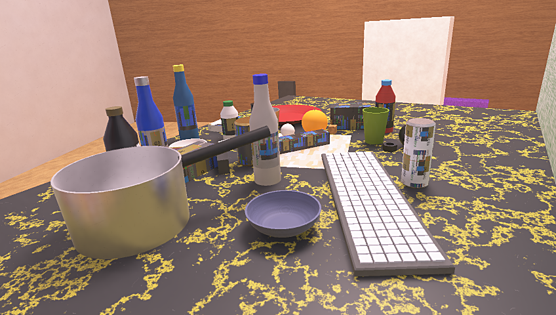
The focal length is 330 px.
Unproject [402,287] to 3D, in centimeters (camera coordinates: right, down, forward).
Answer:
(15.9, 16.5, 42.0)

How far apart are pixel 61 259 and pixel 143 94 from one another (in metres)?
0.38

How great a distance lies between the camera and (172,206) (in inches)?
21.22

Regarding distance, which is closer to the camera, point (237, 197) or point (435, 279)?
point (435, 279)

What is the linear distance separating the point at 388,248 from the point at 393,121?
24.45 inches

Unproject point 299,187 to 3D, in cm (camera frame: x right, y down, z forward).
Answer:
(4.7, 6.3, 70.0)

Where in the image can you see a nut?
(389, 147)

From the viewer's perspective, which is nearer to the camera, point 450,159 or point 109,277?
point 109,277

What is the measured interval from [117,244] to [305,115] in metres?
0.67

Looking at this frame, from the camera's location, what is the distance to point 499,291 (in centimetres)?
40.6

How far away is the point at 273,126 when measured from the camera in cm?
67.8

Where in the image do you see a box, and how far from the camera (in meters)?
(303, 140), 0.905 meters

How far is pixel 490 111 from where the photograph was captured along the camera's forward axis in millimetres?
1178

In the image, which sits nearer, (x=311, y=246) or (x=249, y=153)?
(x=311, y=246)

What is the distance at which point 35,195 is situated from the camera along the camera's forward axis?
733 mm

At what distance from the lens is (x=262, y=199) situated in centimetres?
59.7

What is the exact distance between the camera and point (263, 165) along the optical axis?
0.70 m

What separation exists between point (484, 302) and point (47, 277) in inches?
22.95

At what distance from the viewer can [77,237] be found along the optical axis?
507 millimetres

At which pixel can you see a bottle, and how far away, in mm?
[149, 116], 746 mm
